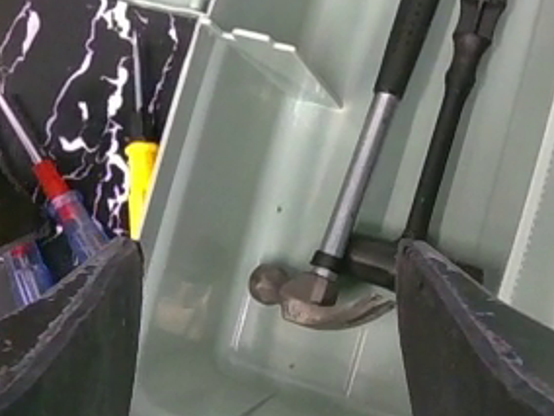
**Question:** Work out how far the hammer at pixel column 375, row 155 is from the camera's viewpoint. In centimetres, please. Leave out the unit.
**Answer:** 36.6

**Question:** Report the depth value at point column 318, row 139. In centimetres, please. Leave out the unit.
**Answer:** 40.0

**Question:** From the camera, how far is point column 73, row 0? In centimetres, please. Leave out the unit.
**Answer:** 45.2

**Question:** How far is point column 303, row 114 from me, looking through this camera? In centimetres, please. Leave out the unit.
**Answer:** 40.3

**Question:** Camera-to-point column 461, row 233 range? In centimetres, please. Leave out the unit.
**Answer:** 37.5

